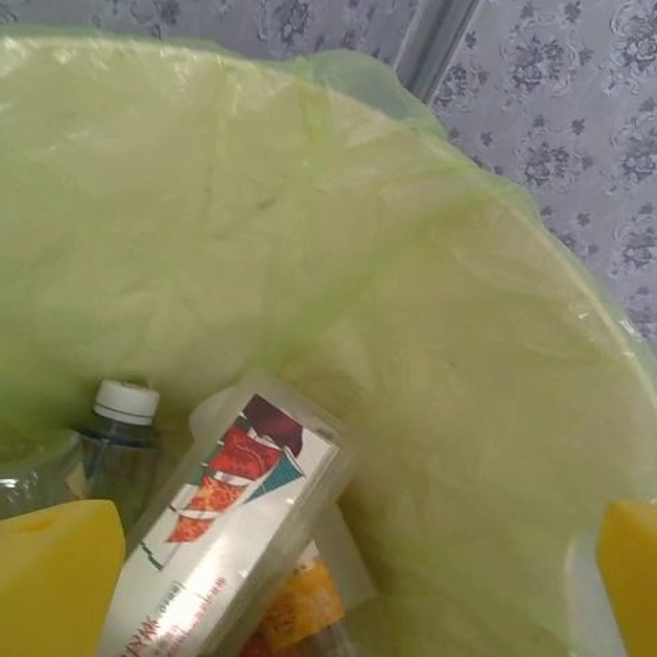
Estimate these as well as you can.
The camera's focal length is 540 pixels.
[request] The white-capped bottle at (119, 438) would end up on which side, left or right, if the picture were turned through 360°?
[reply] left
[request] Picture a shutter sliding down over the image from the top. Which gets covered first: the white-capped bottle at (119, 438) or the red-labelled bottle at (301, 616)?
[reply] the white-capped bottle
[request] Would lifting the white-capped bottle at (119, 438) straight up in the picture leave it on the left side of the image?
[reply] yes
